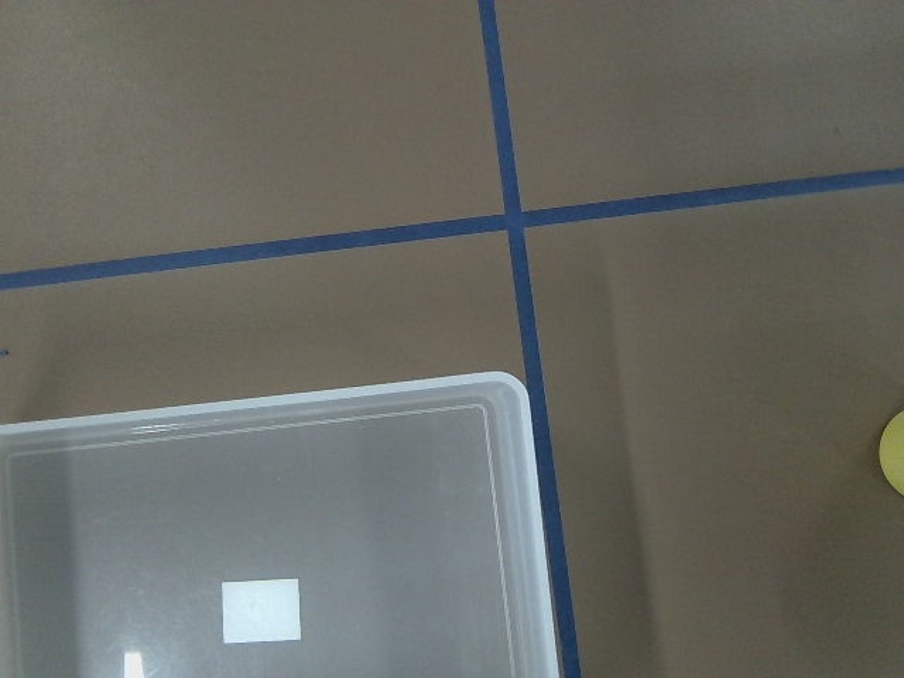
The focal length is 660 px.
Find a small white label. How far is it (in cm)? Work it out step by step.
Position in the image: (262, 613)
Opposite edges: (224, 612), (298, 609)
Size in pixels = sqrt((298 - 224)**2 + (612 - 609)**2) = 74 px
True size ~ 4.4 cm
Depth = focal length * true size / size in pixels = 660 * 4.4 / 74 = 39.2 cm
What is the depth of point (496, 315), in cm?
39.6
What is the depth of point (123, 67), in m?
0.408
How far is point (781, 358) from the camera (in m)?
0.394
